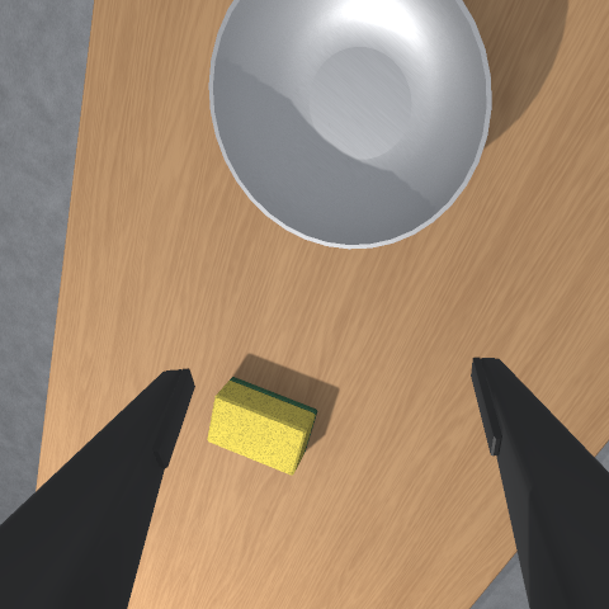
Is the sponge positioned less than 19 centimetres from the arm's fingertips? Answer in JSON. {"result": false}
Give me the fingertip distance to the bowl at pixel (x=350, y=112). In cm, please. Answer in JSON. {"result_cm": 29.0}
is point (x=286, y=208) left of the jaws
Answer in JSON. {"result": true}
Determine how far the end effector tips are from point (x=94, y=119). In cm, please. Answer in JSON. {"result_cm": 40.4}
Distance between end-effector fingertips and point (x=350, y=451), in cm? Answer in JSON. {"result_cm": 39.6}
I want to know how far point (x=286, y=208) is from the camera. In cm, please. Answer in JSON. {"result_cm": 38.5}
